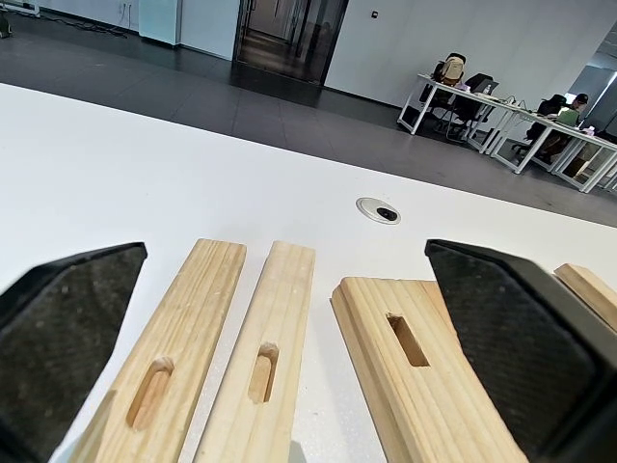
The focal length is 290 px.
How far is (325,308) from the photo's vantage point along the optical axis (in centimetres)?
22.6

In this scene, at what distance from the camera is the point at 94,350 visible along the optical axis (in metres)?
0.070

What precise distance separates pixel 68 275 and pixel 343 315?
17.3 centimetres

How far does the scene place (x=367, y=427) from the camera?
0.161 m

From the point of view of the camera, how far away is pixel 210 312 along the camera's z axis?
174mm

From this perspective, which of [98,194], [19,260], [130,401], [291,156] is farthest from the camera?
[291,156]

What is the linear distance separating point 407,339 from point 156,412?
14.4 centimetres

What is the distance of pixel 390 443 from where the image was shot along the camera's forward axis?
14.8 centimetres

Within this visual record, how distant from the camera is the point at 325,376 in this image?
0.179m

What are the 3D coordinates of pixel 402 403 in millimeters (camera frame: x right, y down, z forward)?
(49, 81, 148)

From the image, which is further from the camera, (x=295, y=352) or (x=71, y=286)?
(x=295, y=352)

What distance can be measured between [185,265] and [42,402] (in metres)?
0.152

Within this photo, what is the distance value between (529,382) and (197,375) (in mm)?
134

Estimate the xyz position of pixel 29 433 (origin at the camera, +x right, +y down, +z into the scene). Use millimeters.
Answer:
(-48, 33, 49)

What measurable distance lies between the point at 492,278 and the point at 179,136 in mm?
427

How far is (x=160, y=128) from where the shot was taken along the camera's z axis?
40.5 centimetres

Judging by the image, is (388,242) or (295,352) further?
(388,242)

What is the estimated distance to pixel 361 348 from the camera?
0.183m

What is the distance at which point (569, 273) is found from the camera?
0.338 meters

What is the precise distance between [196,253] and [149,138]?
247 millimetres

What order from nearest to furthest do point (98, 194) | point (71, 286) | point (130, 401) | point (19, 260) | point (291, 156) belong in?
point (71, 286)
point (130, 401)
point (19, 260)
point (98, 194)
point (291, 156)

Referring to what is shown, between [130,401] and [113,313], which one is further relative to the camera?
[130,401]

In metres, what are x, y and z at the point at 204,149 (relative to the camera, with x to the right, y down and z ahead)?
(-0.136, -0.128, 0.392)
